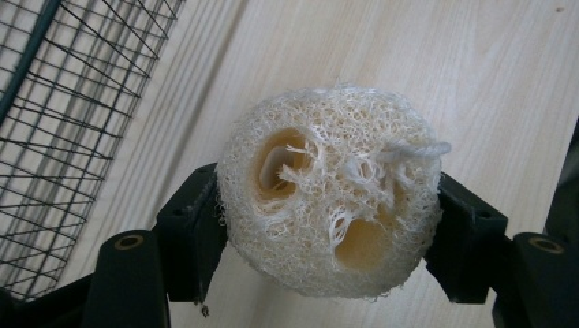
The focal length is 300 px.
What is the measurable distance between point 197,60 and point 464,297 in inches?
6.90

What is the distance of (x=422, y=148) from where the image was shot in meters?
0.07

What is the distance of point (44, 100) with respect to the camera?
0.585ft

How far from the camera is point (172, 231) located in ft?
0.22

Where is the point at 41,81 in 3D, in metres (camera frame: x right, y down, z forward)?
(-0.151, -0.050, 0.179)

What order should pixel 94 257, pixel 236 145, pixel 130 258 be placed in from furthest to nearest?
1. pixel 94 257
2. pixel 236 145
3. pixel 130 258

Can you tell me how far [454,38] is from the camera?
0.603ft

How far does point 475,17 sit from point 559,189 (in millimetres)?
117

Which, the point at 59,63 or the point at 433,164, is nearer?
the point at 433,164

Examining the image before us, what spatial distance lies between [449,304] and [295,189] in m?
0.15

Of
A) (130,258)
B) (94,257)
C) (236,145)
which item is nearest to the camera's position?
(130,258)

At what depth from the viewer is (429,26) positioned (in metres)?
0.18

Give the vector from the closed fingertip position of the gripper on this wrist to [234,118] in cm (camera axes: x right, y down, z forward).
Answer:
(-4.3, -3.5, 6.5)

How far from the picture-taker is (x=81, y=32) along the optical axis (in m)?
0.18

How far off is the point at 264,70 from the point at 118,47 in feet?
0.30

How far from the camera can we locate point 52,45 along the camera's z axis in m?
0.18

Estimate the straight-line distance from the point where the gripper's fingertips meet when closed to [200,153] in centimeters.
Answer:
9.0

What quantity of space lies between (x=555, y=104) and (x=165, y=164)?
0.24 meters

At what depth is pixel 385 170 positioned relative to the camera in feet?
0.25

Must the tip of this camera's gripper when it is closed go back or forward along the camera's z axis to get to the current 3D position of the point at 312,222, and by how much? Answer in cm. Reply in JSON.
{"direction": "back", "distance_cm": 3.6}

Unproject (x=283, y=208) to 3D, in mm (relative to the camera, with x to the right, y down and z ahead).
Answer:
(-2, 12, 78)

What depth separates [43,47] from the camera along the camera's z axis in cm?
18.0

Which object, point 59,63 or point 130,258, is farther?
point 59,63

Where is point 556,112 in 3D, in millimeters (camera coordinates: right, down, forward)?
(164, -32, 181)

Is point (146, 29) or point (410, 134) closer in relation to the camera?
point (410, 134)

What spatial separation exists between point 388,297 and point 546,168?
12.4 cm

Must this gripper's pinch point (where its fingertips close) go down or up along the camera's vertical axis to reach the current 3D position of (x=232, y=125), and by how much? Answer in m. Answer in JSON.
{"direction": "up", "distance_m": 0.031}
